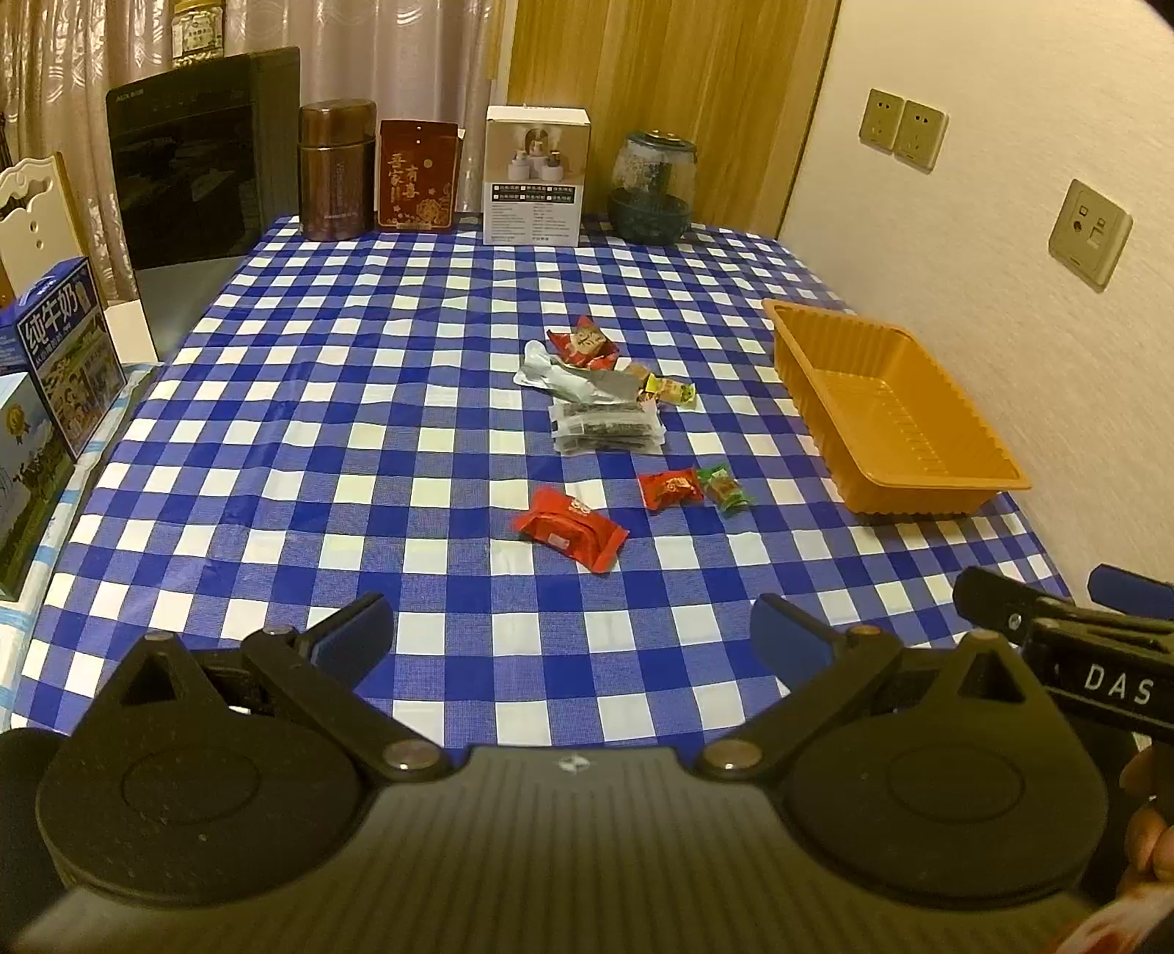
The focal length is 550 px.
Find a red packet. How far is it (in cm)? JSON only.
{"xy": [569, 529], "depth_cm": 34.2}
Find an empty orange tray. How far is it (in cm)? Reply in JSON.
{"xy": [819, 347], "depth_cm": 55.0}
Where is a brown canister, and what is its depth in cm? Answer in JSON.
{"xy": [336, 180], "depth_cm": 61.2}
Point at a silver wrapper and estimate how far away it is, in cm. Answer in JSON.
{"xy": [566, 376], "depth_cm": 46.0}
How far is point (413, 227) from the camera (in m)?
0.697
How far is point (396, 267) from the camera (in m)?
0.621
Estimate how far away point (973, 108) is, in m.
0.413
